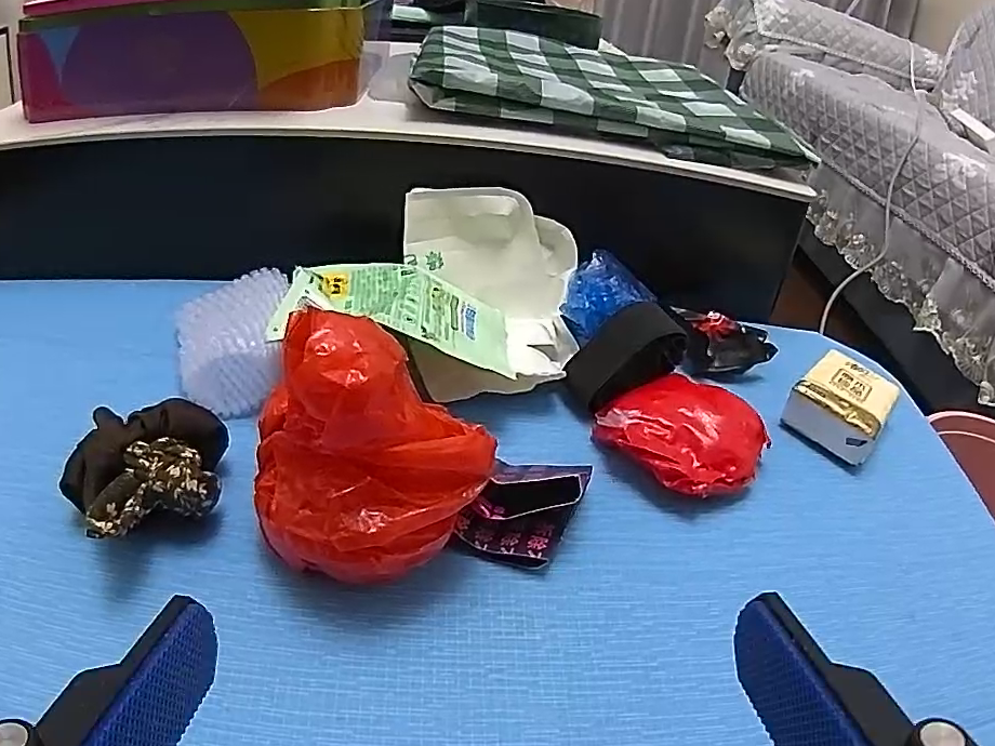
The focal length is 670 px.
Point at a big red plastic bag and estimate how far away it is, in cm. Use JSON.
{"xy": [361, 453], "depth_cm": 19.2}
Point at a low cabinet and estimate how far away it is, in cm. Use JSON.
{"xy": [371, 186], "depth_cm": 36.2}
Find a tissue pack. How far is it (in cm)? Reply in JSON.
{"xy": [839, 401], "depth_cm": 32.0}
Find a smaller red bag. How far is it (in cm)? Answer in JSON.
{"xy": [677, 429], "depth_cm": 29.1}
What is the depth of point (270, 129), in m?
0.337
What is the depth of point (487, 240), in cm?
37.0
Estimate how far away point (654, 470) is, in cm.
28.2
